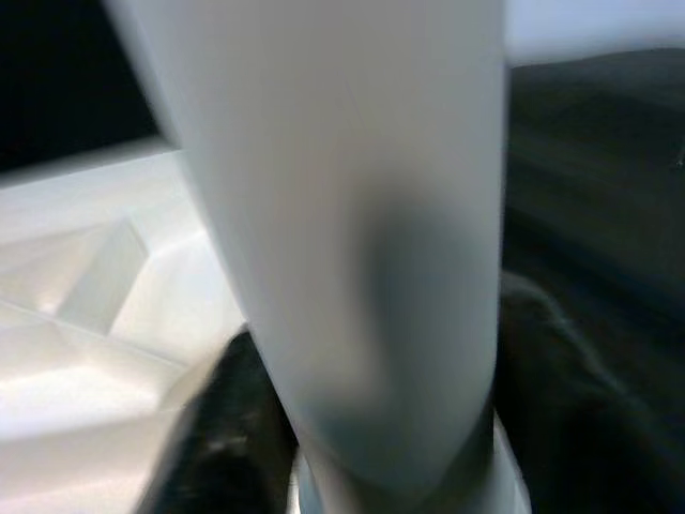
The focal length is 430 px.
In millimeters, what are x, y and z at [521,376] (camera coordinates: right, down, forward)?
(25, 18, 61)

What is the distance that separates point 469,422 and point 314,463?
0.025m

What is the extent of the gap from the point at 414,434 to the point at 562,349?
24mm

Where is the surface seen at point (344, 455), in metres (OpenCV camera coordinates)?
(0.000, 0.029, 0.063)

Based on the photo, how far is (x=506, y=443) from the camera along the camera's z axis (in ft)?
0.220

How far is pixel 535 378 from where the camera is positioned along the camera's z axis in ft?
0.196

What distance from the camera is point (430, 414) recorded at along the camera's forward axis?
0.058 meters

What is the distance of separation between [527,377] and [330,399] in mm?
28

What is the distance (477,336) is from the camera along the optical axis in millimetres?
58

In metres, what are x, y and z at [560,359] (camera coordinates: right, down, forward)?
(0.030, 0.015, 0.060)

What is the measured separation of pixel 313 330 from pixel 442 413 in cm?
2.2

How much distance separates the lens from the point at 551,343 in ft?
0.202

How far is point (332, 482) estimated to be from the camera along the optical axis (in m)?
0.067

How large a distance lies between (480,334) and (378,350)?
0.015 m

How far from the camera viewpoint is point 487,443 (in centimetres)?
6.8

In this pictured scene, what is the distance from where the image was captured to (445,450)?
6.1 centimetres

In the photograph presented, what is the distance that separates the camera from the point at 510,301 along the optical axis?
6.8cm
